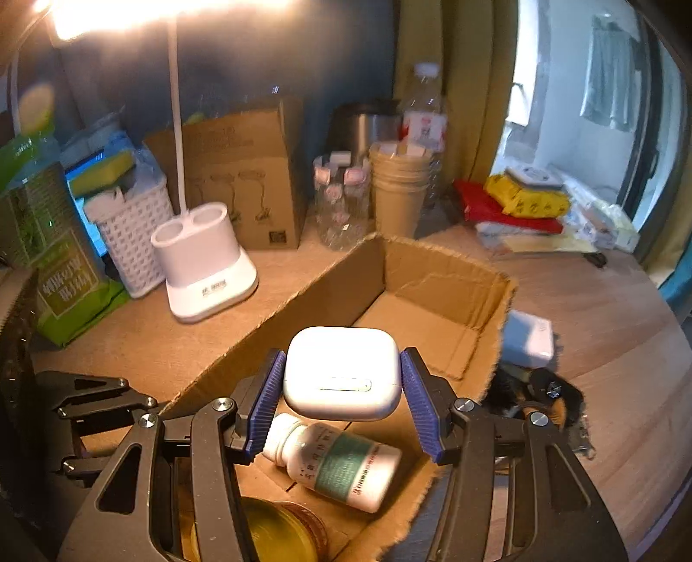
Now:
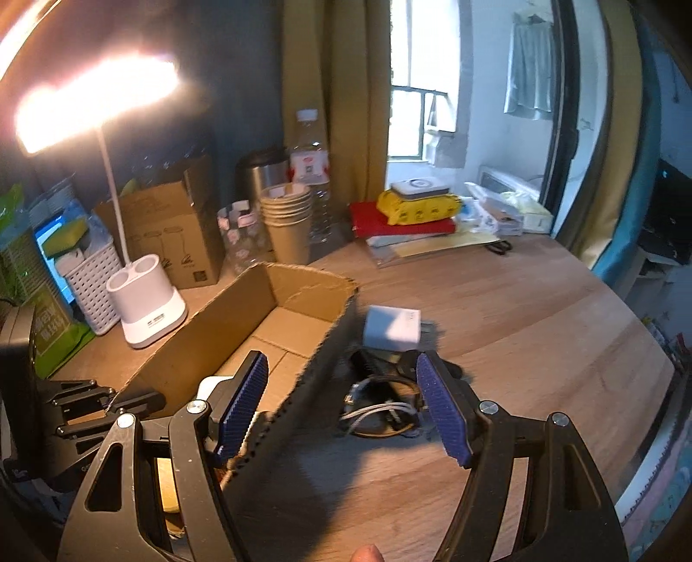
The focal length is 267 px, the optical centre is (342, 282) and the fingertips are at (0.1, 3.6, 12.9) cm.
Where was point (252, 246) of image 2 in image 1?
[354, 210]
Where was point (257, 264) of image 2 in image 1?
[375, 236]
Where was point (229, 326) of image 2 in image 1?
[329, 313]
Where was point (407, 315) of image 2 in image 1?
[540, 325]
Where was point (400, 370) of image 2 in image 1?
[531, 391]
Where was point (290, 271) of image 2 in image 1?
[419, 251]
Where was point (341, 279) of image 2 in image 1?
[490, 273]
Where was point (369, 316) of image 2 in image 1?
[507, 323]
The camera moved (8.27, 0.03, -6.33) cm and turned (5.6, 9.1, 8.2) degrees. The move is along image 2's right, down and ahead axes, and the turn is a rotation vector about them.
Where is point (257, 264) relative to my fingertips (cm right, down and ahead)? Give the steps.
Match in image 1: (375, 236)
Lens distortion: small
Corrected for the turn = (375, 236) rotated by (-5.6, -9.1, -8.2) degrees = (327, 262)
Shift in x = 327 − 257 = 70 px
Pixels from centre = 327 − 342 = -15 px
Depth = (focal length × move right − pixels from centre × move ahead) ÷ shift = (267 × 8.27 − (-15) × (-6.33)) ÷ 70 = (2208.09 − 94.95) ÷ 70 = 2113.14 ÷ 70 = 30.2 cm
Right of the camera ≈ -9.9 cm
Down from the camera ≈ -2.1 cm
Offset = (right, down, depth) − fingertips = (-9.9, -2.1, 30.2) − (0.1, 3.6, 12.9) = (-10.0, -5.7, 17.3) cm
Would the fingertips close on that exact spot? no
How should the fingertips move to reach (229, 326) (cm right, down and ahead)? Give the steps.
Match in image 1: (329, 313)
Lens distortion: too large to triangulate
Depth by eye ≈ 26.5 cm
Right of the camera ≈ -12.1 cm
Down from the camera ≈ 4.7 cm
Offset = (right, down, depth) − fingertips = (-12.1, 4.7, 26.5) − (0.1, 3.6, 12.9) = (-12.2, 1.1, 13.6) cm
Would the fingertips close on that exact spot? no
